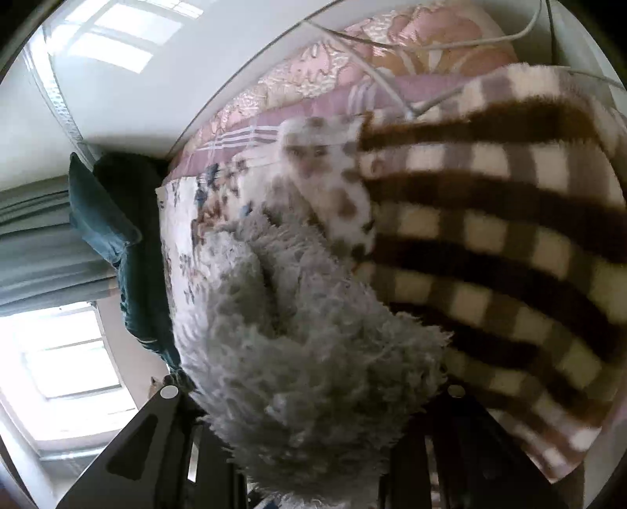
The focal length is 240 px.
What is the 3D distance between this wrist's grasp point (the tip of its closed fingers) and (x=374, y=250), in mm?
55

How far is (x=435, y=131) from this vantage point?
0.093 metres

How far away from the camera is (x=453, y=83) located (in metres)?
0.081

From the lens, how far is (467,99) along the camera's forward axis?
7.7 cm

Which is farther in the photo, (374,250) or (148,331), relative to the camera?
(148,331)

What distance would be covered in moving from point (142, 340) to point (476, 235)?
3.405 ft

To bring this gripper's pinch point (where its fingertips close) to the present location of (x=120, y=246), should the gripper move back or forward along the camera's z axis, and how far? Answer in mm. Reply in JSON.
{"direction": "forward", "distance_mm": 547}

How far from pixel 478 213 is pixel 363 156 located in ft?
0.232

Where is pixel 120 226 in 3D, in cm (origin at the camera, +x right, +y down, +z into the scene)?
(-63.8, -12.6, 62.1)

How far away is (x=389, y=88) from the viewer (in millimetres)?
111

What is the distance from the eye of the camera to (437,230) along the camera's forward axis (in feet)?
0.326

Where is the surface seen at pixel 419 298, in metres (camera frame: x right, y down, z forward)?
(0.052, 0.016, 0.109)

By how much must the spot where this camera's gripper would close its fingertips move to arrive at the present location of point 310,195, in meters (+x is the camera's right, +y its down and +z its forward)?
(-0.002, -0.078, 0.015)

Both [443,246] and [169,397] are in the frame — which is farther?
[443,246]

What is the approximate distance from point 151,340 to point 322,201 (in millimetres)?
949

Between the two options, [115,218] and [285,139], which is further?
[115,218]

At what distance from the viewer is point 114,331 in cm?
145.3

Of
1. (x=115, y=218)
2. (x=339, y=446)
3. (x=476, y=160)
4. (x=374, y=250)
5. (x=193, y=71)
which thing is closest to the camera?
(x=339, y=446)

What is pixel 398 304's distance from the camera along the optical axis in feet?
0.384

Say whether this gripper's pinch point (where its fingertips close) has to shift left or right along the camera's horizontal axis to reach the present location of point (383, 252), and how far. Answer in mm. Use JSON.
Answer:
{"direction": "right", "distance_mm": 36}

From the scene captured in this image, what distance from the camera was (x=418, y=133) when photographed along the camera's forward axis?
100 millimetres

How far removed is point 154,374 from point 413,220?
2463 millimetres

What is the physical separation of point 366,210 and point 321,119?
75 mm

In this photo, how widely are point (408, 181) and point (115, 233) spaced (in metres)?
0.867

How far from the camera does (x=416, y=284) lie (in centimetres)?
10.9

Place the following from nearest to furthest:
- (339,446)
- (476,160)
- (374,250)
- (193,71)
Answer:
(339,446) → (476,160) → (374,250) → (193,71)

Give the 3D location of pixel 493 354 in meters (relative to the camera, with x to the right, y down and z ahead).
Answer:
(0.083, 0.041, 0.081)
